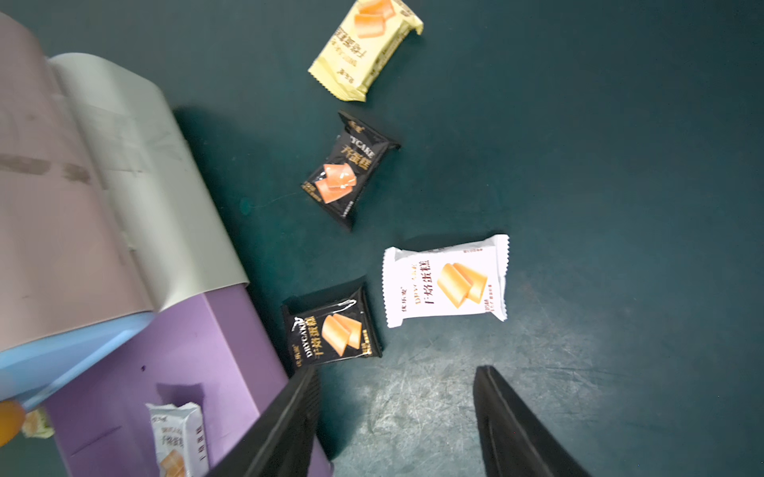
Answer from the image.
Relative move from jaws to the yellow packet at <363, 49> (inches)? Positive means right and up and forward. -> (-0.9, 4.6, 6.9)
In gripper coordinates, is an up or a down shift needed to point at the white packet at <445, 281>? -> down
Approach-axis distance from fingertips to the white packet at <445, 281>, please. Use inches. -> 3.8
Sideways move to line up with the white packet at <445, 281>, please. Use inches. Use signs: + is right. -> 1.5
